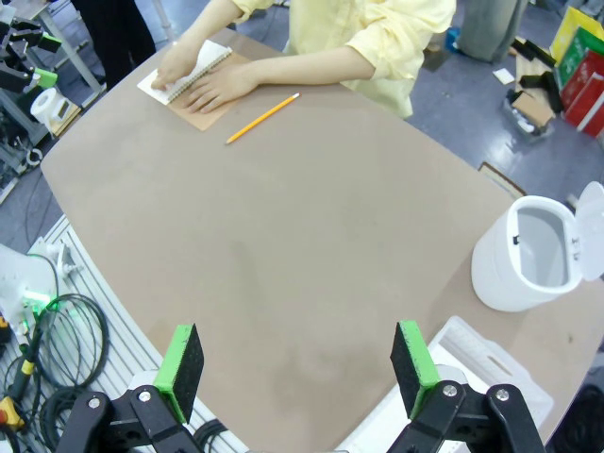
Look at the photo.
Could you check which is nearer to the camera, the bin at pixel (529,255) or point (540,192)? the bin at pixel (529,255)
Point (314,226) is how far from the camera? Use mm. 548 mm
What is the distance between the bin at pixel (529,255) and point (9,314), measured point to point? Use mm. 1096 mm
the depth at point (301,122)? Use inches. 24.7 in
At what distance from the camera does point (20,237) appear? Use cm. 167.4 cm
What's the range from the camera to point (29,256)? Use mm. 716 mm
